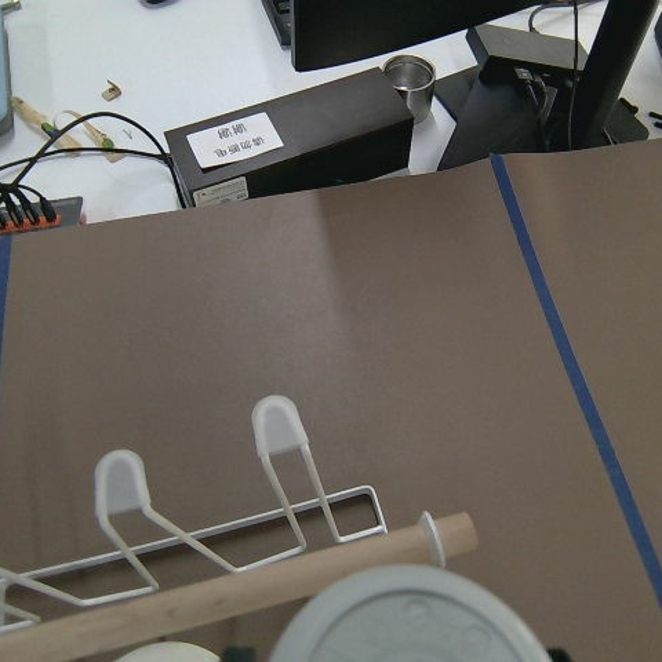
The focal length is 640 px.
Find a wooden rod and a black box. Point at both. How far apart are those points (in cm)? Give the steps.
Wooden rod: at (141, 619), depth ≈ 20.9 cm
Black box: at (344, 130), depth ≈ 60.3 cm
Offset across the image ≈ 29.2 cm
Depth offset = 60.3 − 20.9 = 39.4 cm
Straight-line distance = √(offset across the image² + depth offset²) = √(29.2² + 39.4²) = 49.0 cm
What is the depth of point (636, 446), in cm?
41.6
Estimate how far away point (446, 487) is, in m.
0.404
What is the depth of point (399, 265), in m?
0.484
